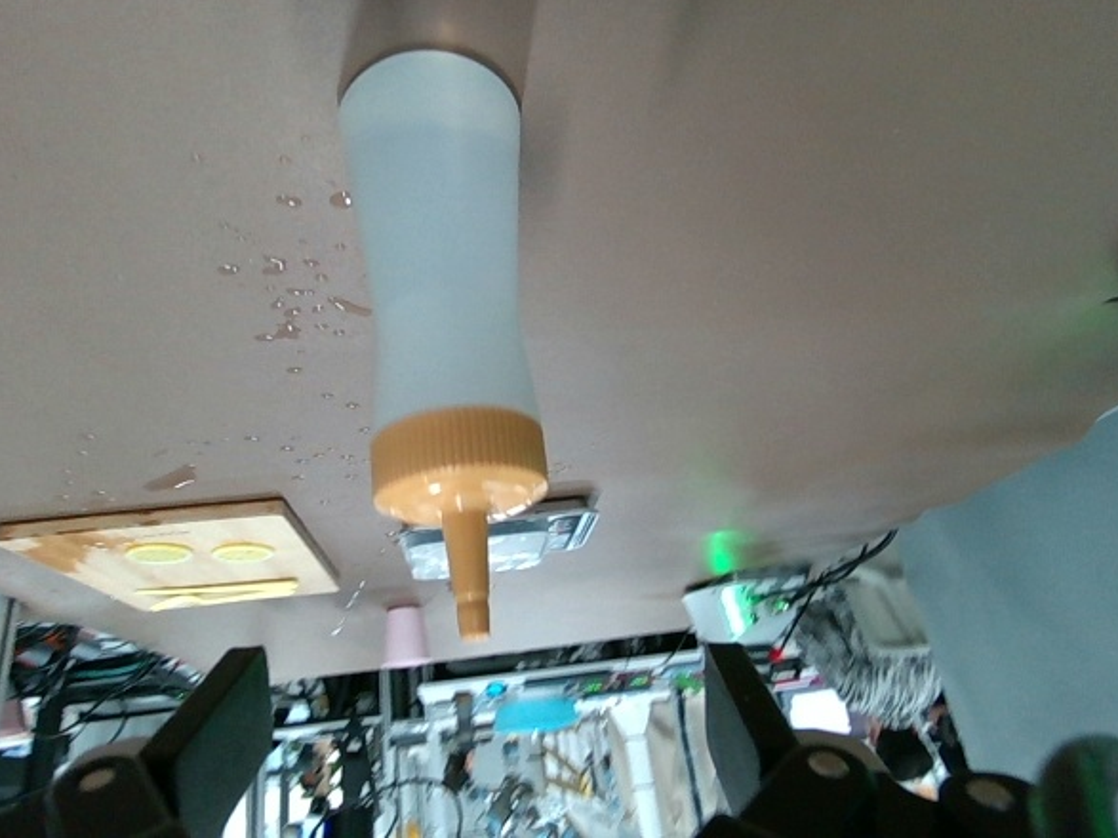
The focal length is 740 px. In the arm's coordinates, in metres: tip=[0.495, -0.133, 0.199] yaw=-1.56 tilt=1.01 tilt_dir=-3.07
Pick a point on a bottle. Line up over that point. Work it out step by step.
Bottle: at (433, 284)
Spot straight below the gripper: (438, 15)
Offset right in the picture ≈ -0.009 m
Offset up in the picture ≈ -0.023 m
Picture right, in the arm's axes = (cos(yaw), sin(yaw)) = (cos(-1.56), sin(-1.56)) = (0.011, -1.000)
Picture up, in the arm's axes = (-sin(yaw), cos(yaw)) = (1.000, 0.011)
Move = offset right * picture right + offset up * picture up = -0.009 * (0.011, -1.000) + (-0.023) * (1.000, 0.011) = (-0.023, 0.009) m
New position = tip + move = (0.495, -0.133) + (-0.023, 0.009) = (0.472, -0.124) m
Distance to move = sqrt((-0.023)^2 + 0.009^2) = 0.025 m
Lined up to begin with (within 0.02 m)? 0.025 >= 0.02, so no
